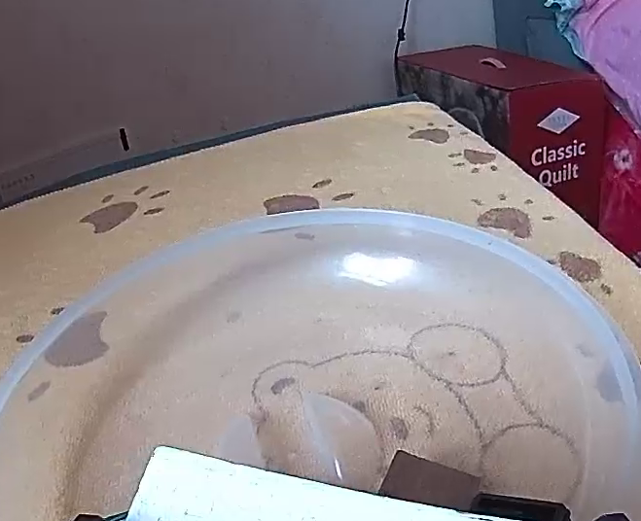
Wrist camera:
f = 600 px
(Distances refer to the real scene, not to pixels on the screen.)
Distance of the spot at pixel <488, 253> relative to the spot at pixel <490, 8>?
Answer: 1.614 m.
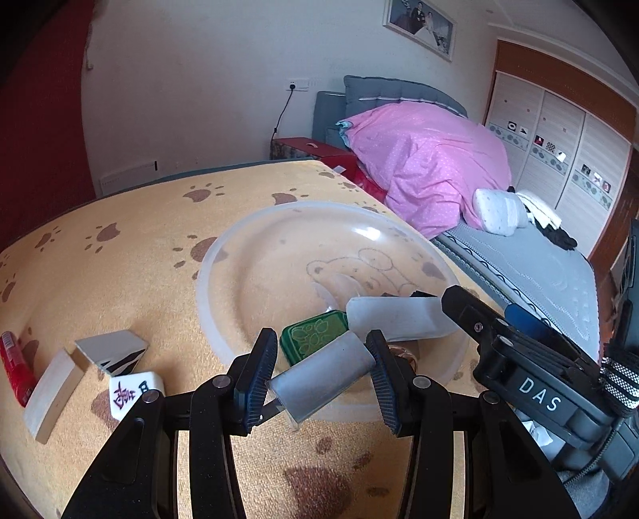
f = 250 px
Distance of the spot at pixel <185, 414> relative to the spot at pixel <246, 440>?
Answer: 0.080 m.
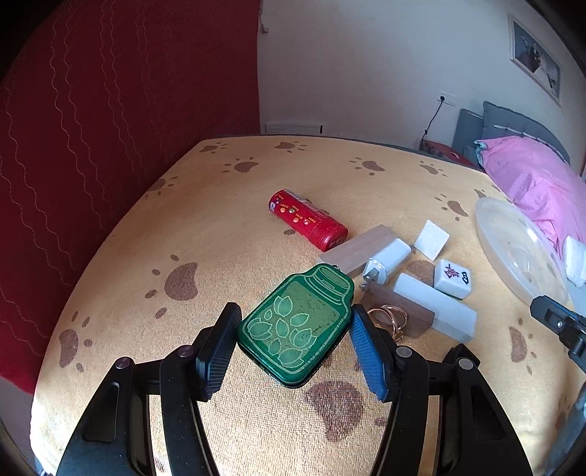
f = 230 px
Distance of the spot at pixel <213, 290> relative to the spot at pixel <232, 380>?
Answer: 0.081 m.
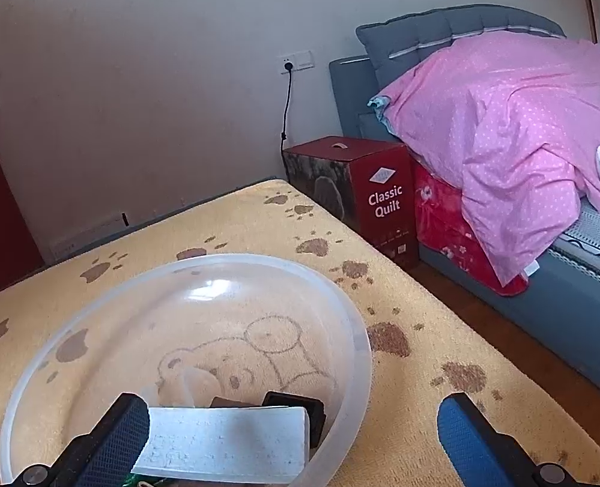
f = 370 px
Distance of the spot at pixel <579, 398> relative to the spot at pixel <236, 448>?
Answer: 1.051 m.
